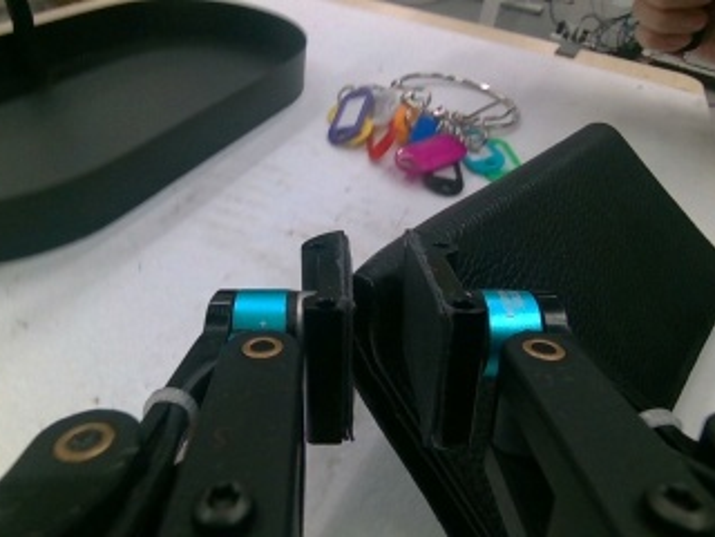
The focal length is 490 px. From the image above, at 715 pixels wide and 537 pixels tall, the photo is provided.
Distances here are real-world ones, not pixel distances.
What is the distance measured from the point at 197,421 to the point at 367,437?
0.350 feet

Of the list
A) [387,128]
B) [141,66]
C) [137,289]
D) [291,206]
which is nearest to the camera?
[137,289]

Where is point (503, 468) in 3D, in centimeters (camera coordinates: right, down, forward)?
(2.3, 3.2, 7.9)

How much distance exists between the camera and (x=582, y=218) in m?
0.181

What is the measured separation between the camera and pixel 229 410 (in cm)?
6.0

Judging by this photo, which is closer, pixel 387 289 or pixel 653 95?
pixel 387 289

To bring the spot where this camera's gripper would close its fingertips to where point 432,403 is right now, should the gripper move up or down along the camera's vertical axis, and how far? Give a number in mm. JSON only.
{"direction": "down", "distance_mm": 22}

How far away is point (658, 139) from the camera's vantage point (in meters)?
0.348

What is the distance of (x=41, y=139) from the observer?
256 mm

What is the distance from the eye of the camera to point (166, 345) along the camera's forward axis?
171 mm

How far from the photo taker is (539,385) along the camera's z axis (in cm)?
6.7

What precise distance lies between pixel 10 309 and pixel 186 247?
7.0 cm

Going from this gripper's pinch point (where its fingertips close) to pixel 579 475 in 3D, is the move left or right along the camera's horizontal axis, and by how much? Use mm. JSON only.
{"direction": "right", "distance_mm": 20}

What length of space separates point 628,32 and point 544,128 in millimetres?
2732

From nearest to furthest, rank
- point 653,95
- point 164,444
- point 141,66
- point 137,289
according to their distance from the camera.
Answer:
point 164,444 < point 137,289 < point 141,66 < point 653,95

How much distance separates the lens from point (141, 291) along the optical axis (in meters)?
0.188

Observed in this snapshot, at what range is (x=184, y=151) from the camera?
24.0 centimetres

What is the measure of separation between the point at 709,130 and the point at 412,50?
236 mm

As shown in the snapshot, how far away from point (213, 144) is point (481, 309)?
0.216 metres

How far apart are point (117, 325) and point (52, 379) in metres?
0.028

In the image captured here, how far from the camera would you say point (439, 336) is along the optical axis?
8.4 cm

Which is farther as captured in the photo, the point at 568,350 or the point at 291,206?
the point at 291,206

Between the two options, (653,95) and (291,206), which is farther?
(653,95)

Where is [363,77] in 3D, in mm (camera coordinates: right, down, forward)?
(4, -145, 368)

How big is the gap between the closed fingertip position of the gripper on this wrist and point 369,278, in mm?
5

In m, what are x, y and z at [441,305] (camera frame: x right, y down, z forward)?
(0.014, 0.006, 0.085)

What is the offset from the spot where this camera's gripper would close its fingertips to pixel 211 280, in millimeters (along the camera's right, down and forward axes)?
(-65, 3, 85)
